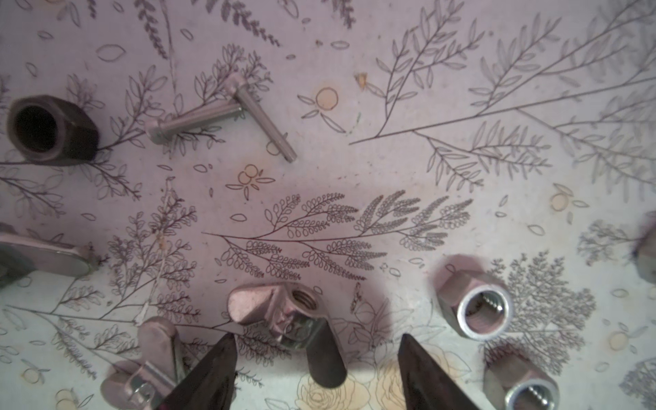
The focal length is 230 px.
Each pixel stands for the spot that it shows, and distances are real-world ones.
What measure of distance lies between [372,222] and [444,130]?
0.046m

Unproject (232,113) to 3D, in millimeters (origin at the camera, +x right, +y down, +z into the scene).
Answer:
(-34, -36, 88)

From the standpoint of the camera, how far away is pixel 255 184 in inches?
3.73

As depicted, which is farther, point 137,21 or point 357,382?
point 357,382

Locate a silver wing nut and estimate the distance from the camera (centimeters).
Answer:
[283,312], 9.0 centimeters

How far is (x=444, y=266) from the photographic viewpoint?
0.101 meters

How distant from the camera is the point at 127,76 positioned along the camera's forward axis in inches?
3.48

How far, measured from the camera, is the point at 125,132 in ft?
0.298

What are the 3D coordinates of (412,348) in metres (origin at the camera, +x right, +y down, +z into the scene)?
(0.033, 0.046, 0.083)

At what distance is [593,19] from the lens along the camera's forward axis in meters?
0.090

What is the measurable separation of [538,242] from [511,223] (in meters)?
0.015

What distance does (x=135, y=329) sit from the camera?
0.101m

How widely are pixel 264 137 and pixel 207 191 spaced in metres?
0.031

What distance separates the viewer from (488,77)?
9.2 cm

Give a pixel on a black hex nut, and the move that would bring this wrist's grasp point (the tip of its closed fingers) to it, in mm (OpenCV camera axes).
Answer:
(53, 130), offset (-95, -78, -13)

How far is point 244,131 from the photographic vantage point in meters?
0.092

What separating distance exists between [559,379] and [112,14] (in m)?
0.240
